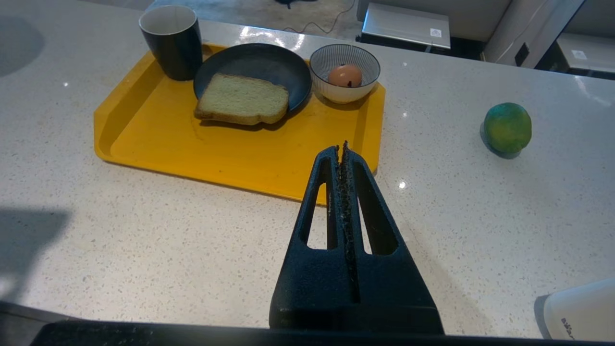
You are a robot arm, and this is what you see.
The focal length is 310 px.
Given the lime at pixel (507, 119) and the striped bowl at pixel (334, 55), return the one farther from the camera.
the striped bowl
